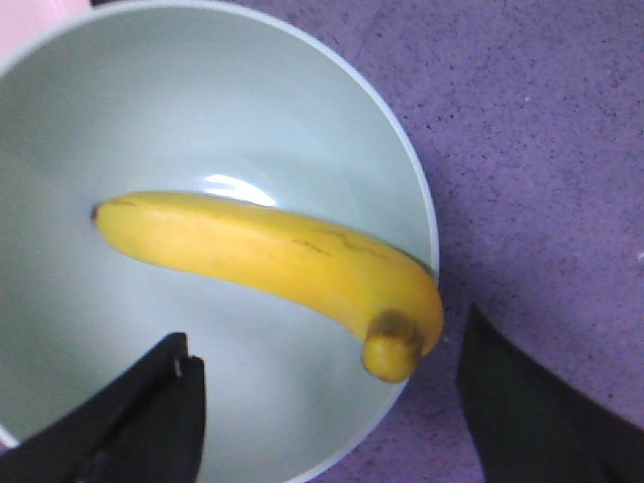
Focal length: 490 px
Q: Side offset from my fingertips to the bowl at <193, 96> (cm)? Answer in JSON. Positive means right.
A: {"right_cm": -6.6}
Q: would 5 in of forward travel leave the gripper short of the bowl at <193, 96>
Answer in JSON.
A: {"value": true}
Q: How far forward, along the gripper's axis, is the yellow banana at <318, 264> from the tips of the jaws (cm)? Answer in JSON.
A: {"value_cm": 9.9}
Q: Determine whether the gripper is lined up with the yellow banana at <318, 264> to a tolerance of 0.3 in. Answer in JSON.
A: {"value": false}
